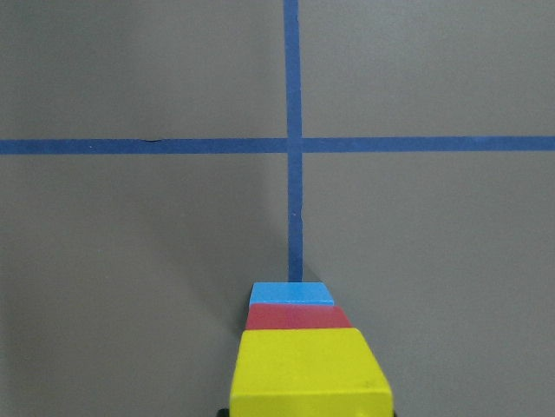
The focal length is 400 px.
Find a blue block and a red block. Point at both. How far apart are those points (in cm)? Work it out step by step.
Blue block: at (280, 288), depth ≈ 25.7 cm
Red block: at (264, 316), depth ≈ 20.3 cm
Difference in the image plane ≈ 0.9 cm
Depth difference = 25.7 - 20.3 = 5.4 cm
Straight-line distance = √(difference in the image plane² + depth difference²) = √(0.9² + 5.4²) = 5.5 cm
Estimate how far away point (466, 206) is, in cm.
27.3
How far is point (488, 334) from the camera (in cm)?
27.6
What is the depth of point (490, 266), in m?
0.275
